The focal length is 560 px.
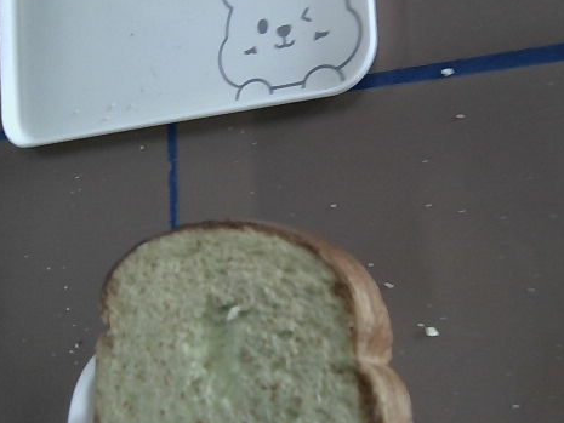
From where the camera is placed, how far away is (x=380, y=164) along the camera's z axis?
0.360m

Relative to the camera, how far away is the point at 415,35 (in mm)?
348

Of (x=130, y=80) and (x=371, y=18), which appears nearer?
(x=371, y=18)

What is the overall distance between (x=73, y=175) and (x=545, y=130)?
1.297ft

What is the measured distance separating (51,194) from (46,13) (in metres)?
0.169

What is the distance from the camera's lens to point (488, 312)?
0.323 meters

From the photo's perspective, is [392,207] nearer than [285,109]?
Yes

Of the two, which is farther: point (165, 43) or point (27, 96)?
point (27, 96)

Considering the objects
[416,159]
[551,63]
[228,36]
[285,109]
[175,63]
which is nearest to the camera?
[551,63]

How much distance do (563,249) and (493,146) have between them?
7.1 cm

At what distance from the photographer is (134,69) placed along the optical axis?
0.477m

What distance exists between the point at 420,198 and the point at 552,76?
10.1cm

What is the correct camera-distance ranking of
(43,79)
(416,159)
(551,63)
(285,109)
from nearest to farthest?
1. (551,63)
2. (416,159)
3. (285,109)
4. (43,79)

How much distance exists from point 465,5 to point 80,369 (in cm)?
43.1

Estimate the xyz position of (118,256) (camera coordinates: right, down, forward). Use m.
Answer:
(-0.139, 0.038, 0.487)

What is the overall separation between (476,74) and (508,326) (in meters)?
0.150

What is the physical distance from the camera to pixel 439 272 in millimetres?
338

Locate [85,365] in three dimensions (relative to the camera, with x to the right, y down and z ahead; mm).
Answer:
(-174, 137, 508)

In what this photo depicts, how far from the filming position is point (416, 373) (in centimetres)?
34.5

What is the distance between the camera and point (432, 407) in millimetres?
340

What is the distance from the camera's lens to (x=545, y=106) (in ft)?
1.010

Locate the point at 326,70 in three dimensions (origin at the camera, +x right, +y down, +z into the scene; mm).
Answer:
(30, -95, 380)

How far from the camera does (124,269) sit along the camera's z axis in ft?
0.699
